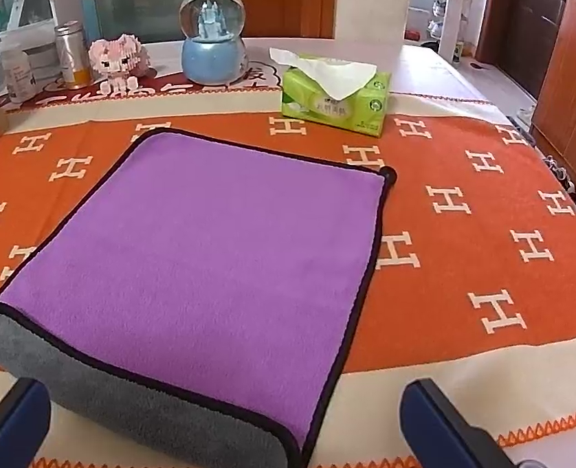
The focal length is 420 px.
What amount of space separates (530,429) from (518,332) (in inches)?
3.53

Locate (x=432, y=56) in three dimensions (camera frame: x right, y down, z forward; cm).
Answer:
(30.9, -36.6, 78.7)

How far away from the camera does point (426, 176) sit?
1.549 feet

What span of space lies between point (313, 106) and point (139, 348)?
14.24 inches

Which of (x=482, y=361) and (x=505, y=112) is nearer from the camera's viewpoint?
(x=482, y=361)

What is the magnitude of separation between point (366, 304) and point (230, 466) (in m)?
0.17

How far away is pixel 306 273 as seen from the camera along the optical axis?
13.87 inches

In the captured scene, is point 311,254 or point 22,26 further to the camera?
point 22,26

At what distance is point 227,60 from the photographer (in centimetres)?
58.1

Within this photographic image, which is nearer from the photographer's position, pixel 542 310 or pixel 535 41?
pixel 542 310

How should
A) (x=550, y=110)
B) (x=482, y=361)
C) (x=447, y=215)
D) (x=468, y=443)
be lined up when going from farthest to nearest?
(x=550, y=110), (x=447, y=215), (x=482, y=361), (x=468, y=443)

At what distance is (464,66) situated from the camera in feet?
9.32

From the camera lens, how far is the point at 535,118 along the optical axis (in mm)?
2018

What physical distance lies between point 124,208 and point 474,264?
34.6cm

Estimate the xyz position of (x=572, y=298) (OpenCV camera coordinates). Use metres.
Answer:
(0.296, 0.059, 0.357)

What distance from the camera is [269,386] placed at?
0.28m

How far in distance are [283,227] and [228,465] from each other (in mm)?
221

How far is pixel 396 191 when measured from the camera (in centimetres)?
44.8

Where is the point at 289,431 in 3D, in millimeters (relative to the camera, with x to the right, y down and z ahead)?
(3, 119, 236)

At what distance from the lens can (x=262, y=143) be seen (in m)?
0.49

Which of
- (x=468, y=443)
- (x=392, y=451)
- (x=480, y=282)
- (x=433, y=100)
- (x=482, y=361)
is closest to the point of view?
(x=468, y=443)

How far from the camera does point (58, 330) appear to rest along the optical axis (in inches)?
11.47

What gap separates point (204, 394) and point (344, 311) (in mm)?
127
